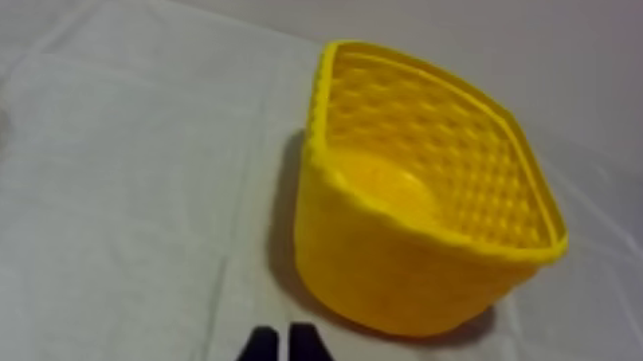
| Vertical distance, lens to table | 0.274 m. |
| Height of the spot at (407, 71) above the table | 0.094 m. |
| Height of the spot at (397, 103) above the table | 0.059 m. |
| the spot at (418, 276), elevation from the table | 0.074 m. |
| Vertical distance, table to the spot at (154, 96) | 0.000 m. |
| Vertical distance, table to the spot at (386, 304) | 0.039 m. |
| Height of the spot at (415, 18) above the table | 0.070 m. |
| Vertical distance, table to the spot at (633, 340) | 0.000 m. |
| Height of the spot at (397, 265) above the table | 0.077 m. |
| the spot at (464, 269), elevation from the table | 0.091 m. |
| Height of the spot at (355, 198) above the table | 0.106 m. |
